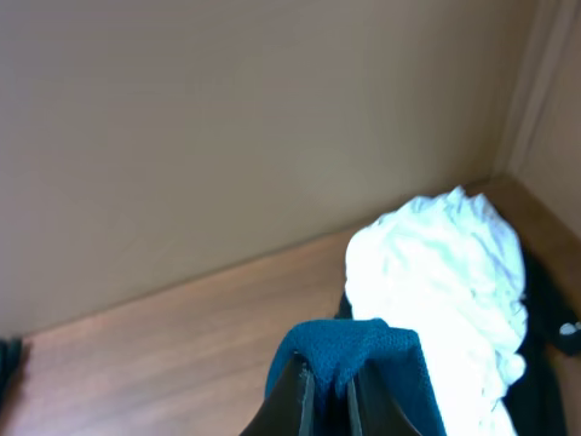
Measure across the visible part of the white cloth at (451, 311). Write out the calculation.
Real span ~ 27.2 cm
Endpoints: (354, 314), (525, 310)
Span in pixels = sqrt((525 - 354)**2 + (314 - 310)**2) = 171 px
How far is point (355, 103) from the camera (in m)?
0.627
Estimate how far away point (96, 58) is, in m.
0.471
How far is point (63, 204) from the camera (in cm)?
59.6
